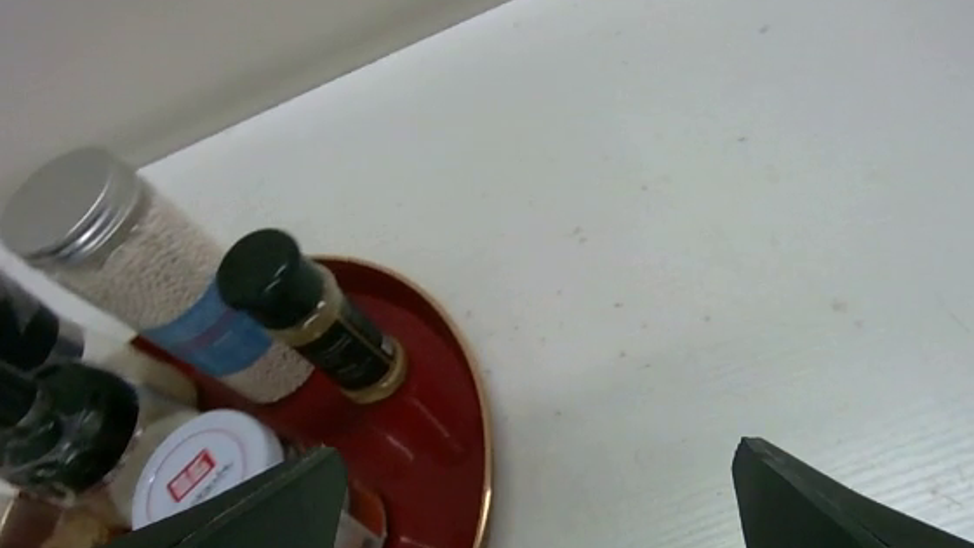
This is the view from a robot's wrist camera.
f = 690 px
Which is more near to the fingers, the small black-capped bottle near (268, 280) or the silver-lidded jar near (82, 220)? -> The small black-capped bottle.
